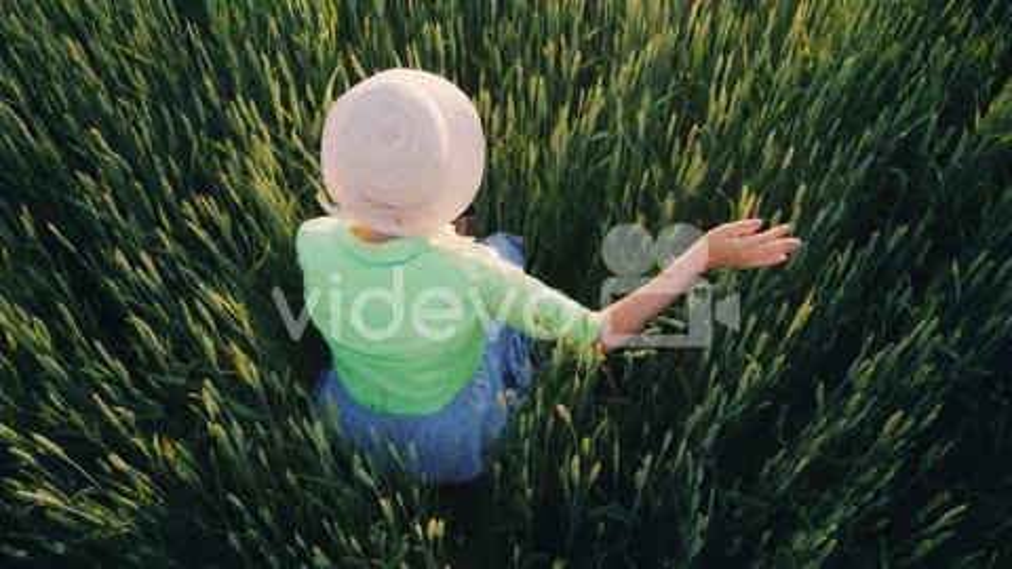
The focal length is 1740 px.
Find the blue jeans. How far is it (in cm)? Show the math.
Location: (458, 418)
Edge pixels: (374, 460), (530, 340)
Size in pixels = √((530 - 374)² + (460 - 340)²) = 197 px
Physical size ≈ 42.4 cm
Depth = focal length × physical size / size in pixels = 1740 × 42.4 / 197 = 374.5 cm
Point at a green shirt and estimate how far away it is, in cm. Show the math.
Location: (420, 312)
Edge pixels: (306, 300), (599, 329)
Size in pixels = √((599 - 306)² + (329 - 300)²) = 294 px
Physical size ≈ 60.6 cm
Depth = focal length × physical size / size in pixels = 1740 × 60.6 / 294 = 358.7 cm
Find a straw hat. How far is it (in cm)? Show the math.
Location: (403, 152)
Edge pixels: (361, 222), (443, 79)
Size in pixels = √((443 - 361)² + (222 - 79)²) = 165 px
Physical size ≈ 31.7 cm
Depth = focal length × physical size / size in pixels = 1740 × 31.7 / 165 = 334.3 cm
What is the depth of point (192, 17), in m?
4.846
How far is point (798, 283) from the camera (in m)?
3.882
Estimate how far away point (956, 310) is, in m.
3.910
